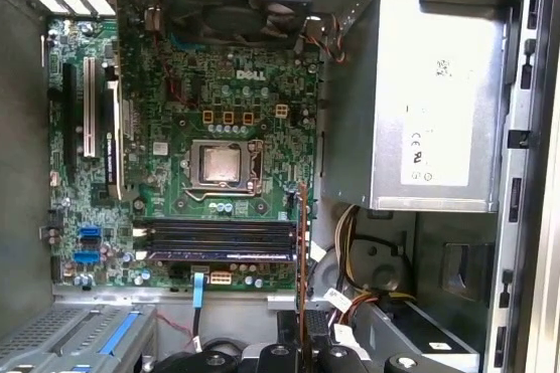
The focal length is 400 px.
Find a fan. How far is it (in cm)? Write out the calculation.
Location: (229, 9)
Endpoints: (163, 9), (307, 9)
Span in pixels = 307 − 163 = 144 px
Real span ≈ 9.1 cm
Distance from the camera = focal length × real span / span in pixels = 400 × 9.1 / 144 = 25.3 cm
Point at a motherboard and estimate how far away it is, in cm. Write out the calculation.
Location: (183, 147)
Endpoints: (51, 143), (314, 150)
Span in pixels = √((314 − 51)² + (150 − 143)²) = 263 px
Real span ≈ 24.3 cm
Distance from the camera = focal length × real span / span in pixels = 400 × 24.3 / 263 = 37.0 cm
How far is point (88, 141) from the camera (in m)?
0.349
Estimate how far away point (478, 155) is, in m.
0.242
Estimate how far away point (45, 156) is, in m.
0.357
